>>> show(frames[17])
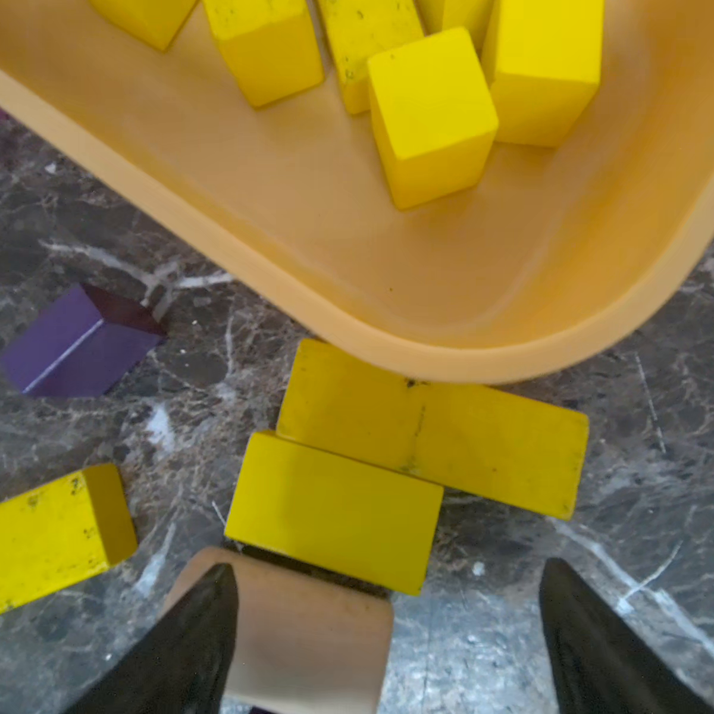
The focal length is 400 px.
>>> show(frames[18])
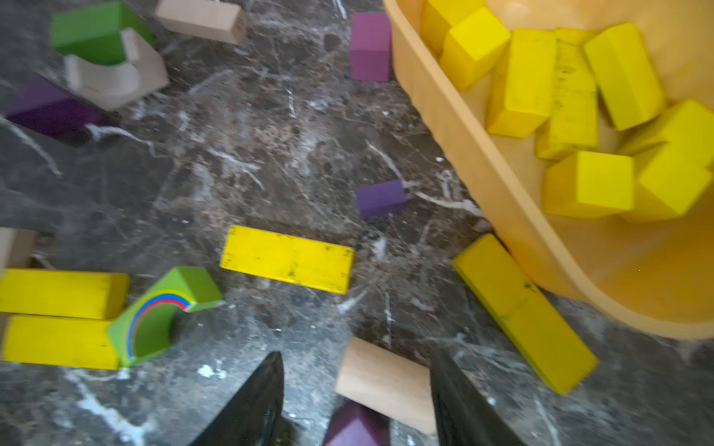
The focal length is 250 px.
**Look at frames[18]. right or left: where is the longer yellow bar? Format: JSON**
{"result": "left"}

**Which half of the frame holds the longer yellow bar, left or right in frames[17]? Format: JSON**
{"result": "right"}

